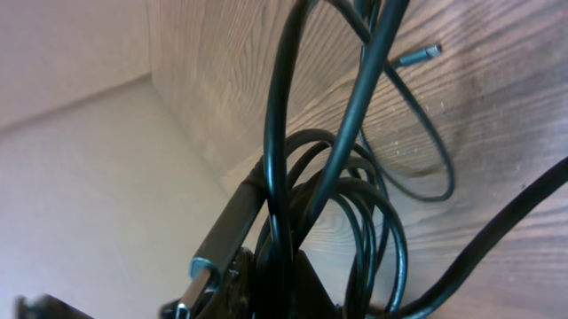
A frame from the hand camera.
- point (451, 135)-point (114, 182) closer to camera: Point (451, 135)
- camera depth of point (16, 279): 68.8 cm
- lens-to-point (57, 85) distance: 66.2 cm
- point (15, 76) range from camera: 56.8 cm
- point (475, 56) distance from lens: 19.3 cm
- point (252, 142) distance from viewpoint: 55.2 cm
